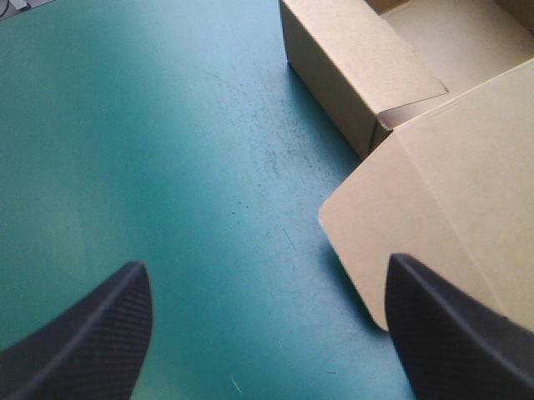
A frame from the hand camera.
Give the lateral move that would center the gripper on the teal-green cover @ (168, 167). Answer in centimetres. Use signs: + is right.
-11.0
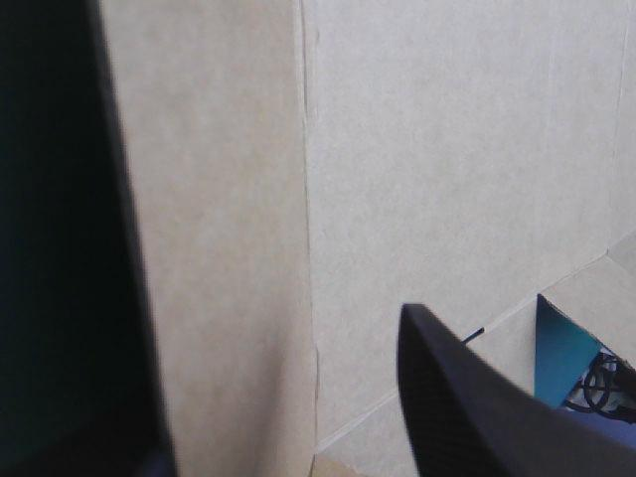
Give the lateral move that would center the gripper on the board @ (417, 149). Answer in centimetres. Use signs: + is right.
+4.3
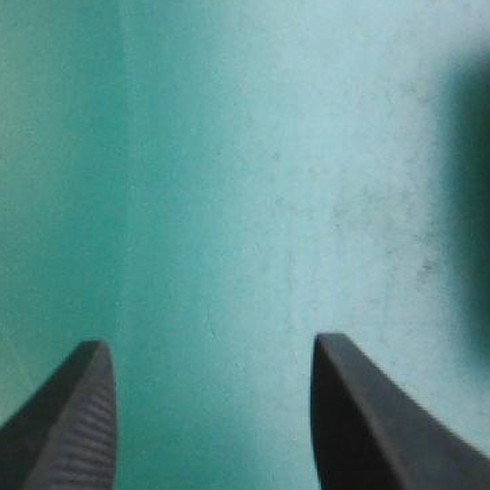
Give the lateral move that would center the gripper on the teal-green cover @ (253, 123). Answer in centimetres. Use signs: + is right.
+2.2
